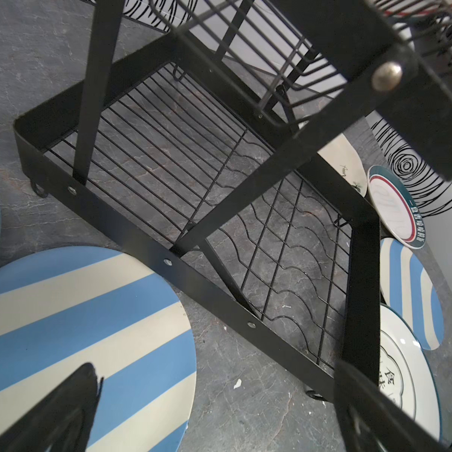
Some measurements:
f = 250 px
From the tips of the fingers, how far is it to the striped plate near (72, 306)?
Roughly 18.4 cm.
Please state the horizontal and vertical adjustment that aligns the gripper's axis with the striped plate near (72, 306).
12.6 cm to the left and 7.1 cm down.
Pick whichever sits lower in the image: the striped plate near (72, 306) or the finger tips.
The finger tips.
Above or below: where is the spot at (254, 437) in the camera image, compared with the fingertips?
Below.
